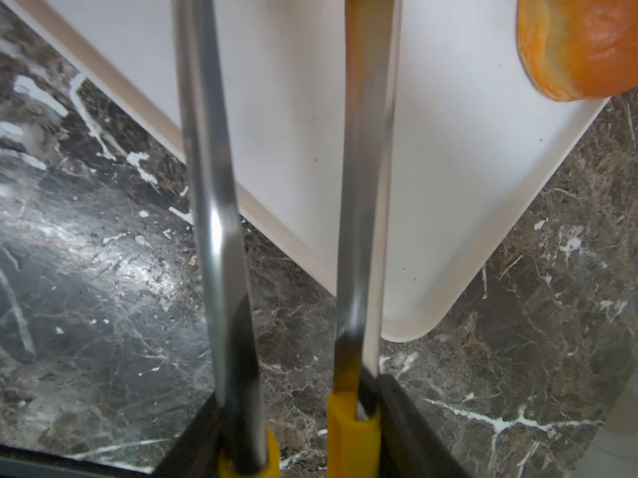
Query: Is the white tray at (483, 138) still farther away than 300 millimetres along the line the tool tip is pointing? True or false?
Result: false
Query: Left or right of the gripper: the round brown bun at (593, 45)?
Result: right
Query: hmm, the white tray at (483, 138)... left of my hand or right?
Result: right
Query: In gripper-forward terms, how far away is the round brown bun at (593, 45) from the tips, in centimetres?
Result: 11
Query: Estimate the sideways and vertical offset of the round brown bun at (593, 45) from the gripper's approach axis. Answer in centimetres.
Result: right 15, up 11
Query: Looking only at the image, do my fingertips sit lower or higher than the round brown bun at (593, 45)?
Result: lower
